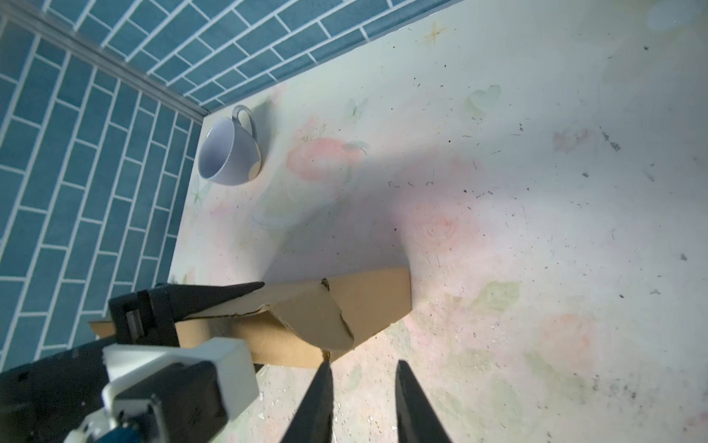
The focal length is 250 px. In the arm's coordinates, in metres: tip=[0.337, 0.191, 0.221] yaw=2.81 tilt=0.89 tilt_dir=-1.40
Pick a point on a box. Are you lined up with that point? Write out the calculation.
Box: at (301, 322)
Spot straight below the gripper: (461, 331)
Gap right in the picture ~ -0.042 m
Gap up in the picture ~ 0.015 m
Picture right, in the arm's axes = (cos(yaw), sin(yaw)) = (cos(2.81), sin(2.81)) = (-0.946, 0.326)
Picture up, in the arm's axes = (-sin(yaw), cos(yaw)) = (-0.326, -0.946)
Move = gap right * picture right + gap up * picture up = -0.042 * (-0.946, 0.326) + 0.015 * (-0.326, -0.946) = (0.035, -0.028) m
Goal = tip + move = (0.337, 0.191) + (0.035, -0.028) = (0.372, 0.163) m
Distance to move = sqrt(0.035**2 + (-0.028)**2) = 0.045 m
Lined up (within 0.02 m)? 0.045 >= 0.02, so no
